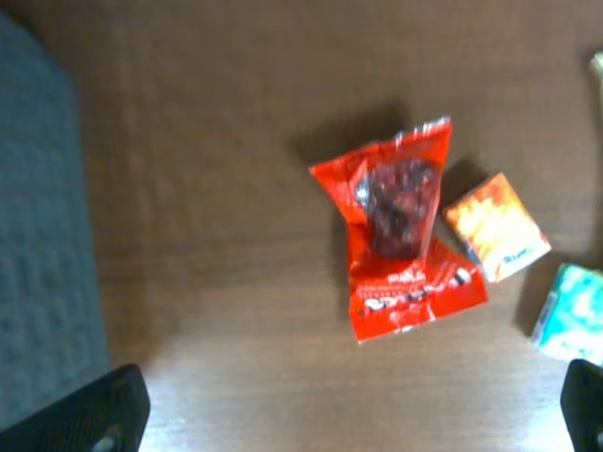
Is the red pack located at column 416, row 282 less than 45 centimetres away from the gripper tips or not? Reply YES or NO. YES
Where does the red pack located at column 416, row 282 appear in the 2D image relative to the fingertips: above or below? above
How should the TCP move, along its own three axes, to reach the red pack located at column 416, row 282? right by 4.4 centimetres, down by 9.9 centimetres, forward by 19.8 centimetres
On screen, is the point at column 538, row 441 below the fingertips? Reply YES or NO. YES
